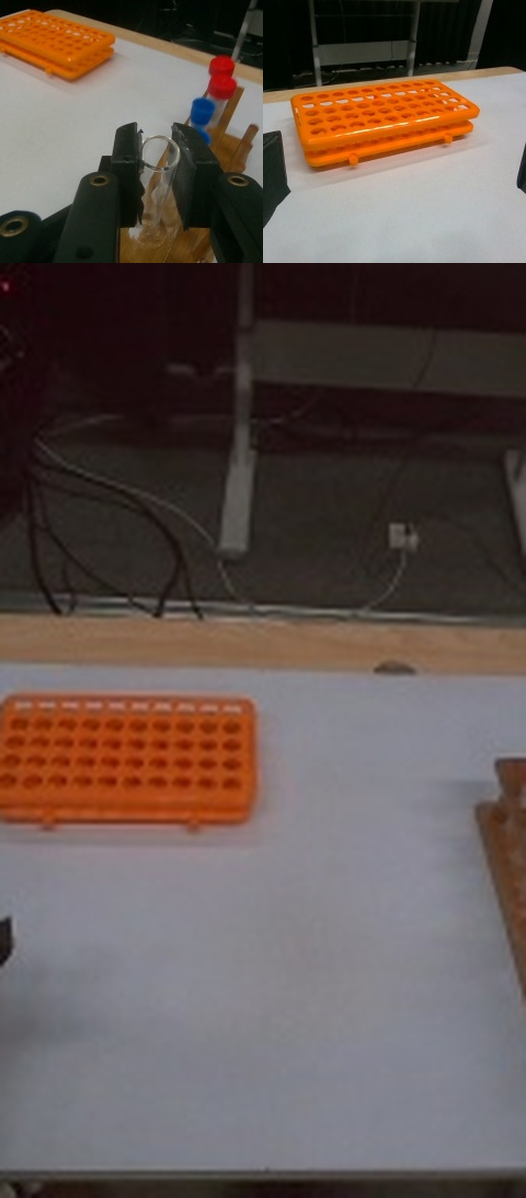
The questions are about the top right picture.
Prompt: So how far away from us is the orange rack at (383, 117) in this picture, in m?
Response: 0.30 metres from the camera.

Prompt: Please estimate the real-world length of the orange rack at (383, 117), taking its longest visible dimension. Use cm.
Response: close to 24 centimetres

